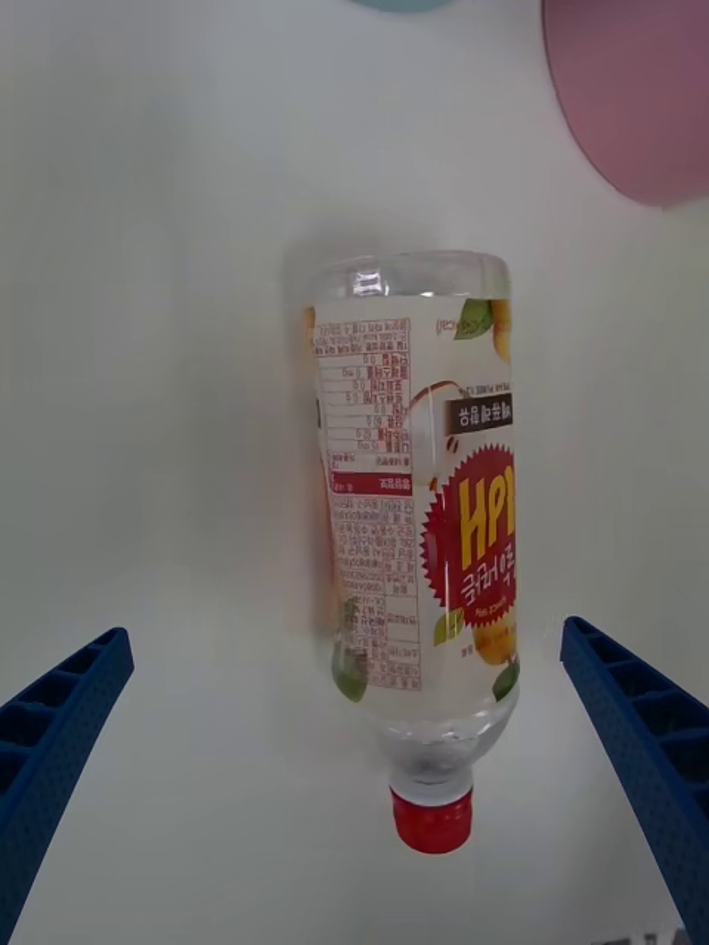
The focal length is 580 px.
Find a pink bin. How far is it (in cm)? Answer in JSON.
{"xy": [637, 87], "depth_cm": 22.4}
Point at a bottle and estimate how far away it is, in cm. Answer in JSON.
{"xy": [420, 547], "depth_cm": 17.4}
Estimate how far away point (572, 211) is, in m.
0.265
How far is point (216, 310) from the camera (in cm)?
19.9
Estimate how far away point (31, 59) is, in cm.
16.8
